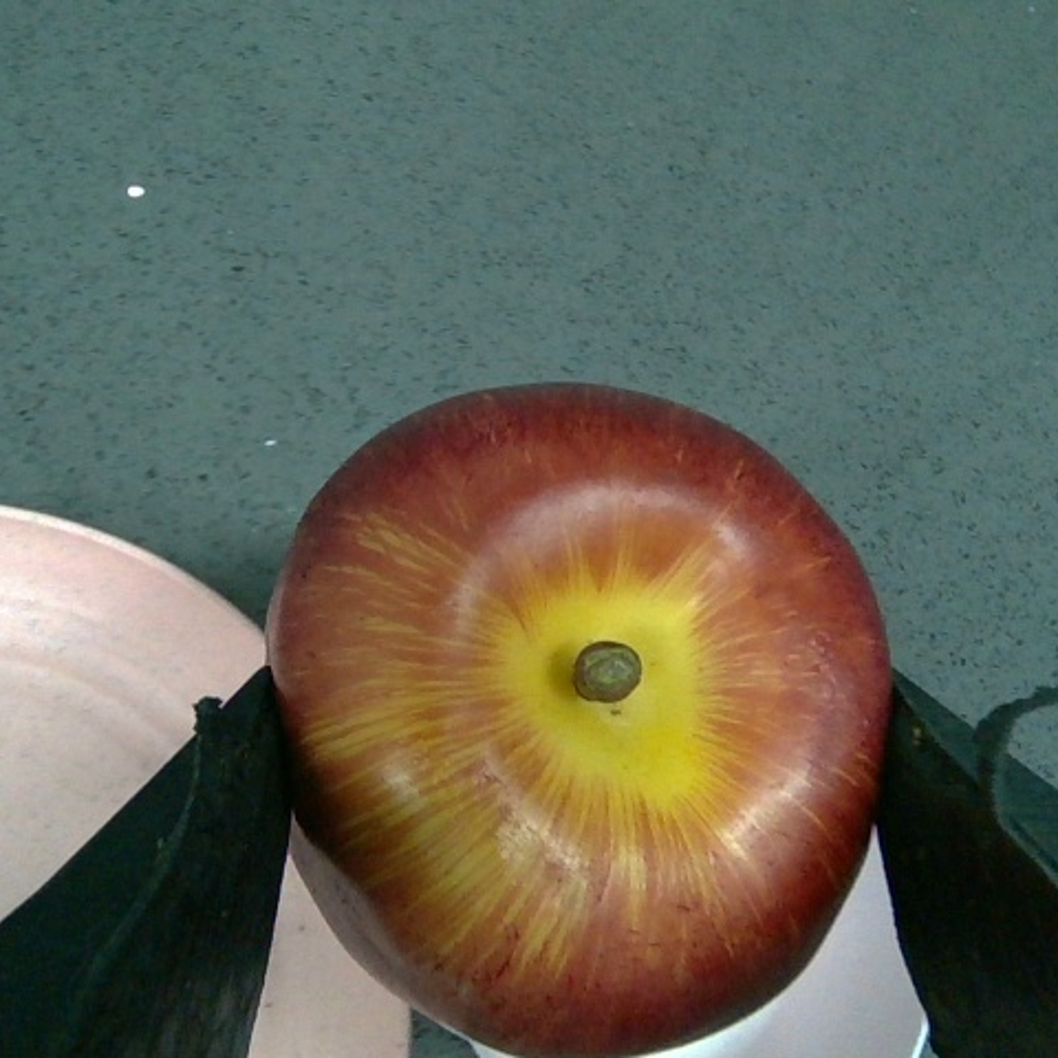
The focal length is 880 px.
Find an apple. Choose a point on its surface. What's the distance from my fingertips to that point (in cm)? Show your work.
Where the fingertips would meet: pixel (576, 702), depth ≈ 10.2 cm
Apple: pixel (580, 662), depth ≈ 8.9 cm
Forward = object depth − fingertip depth = 8.9 − 10.2 = -1.3 cm
Right of the fingertips ≈ -0.1 cm
Down from the fingertips ≈ -0.6 cm
Distance = √(forward² + right² + down²) = √((-1.3)² + (-0.1)² + (-0.6)²) = 1.4 cm
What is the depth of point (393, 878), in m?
0.085
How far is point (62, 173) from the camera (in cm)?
29.4
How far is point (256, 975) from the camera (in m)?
0.088
